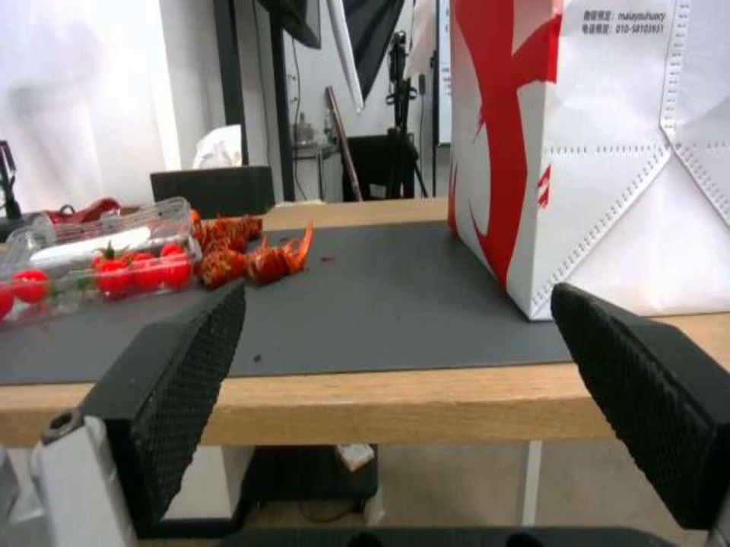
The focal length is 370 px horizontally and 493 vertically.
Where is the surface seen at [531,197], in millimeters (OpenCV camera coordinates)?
(121, -41, 267)

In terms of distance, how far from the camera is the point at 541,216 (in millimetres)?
261

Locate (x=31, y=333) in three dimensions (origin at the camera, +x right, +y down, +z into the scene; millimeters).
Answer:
(-298, 42, 324)

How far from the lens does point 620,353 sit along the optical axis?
8.9 cm

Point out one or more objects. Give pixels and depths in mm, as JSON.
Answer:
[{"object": "bag", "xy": [608, 152], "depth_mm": 252}]

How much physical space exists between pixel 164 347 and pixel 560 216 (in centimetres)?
25.9

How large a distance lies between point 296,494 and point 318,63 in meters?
2.25

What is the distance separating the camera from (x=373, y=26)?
1.31 meters

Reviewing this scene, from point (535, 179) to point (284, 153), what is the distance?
1323 mm

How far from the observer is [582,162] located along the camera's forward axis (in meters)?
0.25

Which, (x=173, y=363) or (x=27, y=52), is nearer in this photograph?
(x=173, y=363)

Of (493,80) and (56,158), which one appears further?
(56,158)

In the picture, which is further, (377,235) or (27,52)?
(27,52)

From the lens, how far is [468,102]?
36.4cm

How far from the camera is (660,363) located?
0.08 m

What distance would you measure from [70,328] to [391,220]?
0.46 metres

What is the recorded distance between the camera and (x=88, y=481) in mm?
62

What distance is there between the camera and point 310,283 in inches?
15.41
